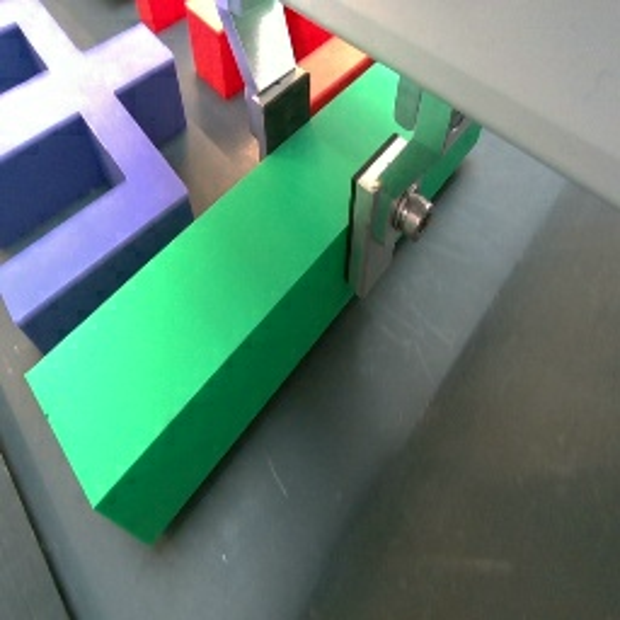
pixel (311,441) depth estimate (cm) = 14
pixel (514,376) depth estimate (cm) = 12
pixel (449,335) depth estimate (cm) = 16
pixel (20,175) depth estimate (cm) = 16
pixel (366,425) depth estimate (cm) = 14
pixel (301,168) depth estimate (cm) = 15
